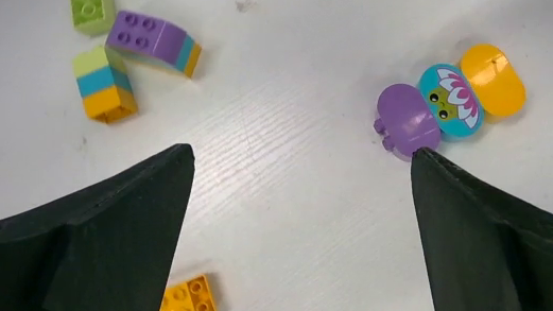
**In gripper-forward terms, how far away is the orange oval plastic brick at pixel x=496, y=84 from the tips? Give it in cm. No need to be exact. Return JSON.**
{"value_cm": 14}

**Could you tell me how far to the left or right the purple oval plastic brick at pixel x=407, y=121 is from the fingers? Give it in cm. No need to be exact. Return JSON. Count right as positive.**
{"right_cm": 8}

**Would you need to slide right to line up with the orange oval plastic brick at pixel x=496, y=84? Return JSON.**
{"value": true}

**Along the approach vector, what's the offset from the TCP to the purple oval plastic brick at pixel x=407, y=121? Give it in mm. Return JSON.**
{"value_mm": 118}

